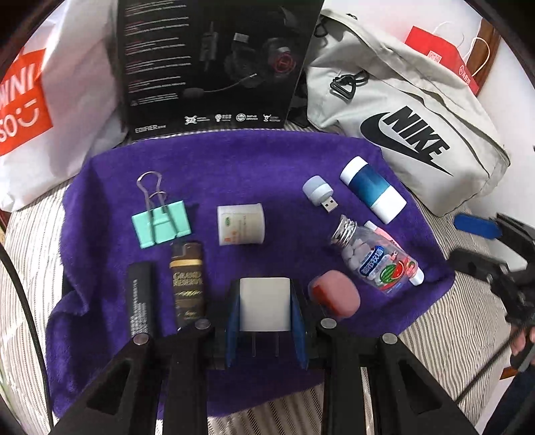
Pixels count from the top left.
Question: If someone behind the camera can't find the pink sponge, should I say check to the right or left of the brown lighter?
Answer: Right.

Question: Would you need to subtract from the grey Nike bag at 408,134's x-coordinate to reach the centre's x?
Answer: Yes.

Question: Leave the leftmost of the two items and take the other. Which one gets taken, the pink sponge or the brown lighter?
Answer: The pink sponge.

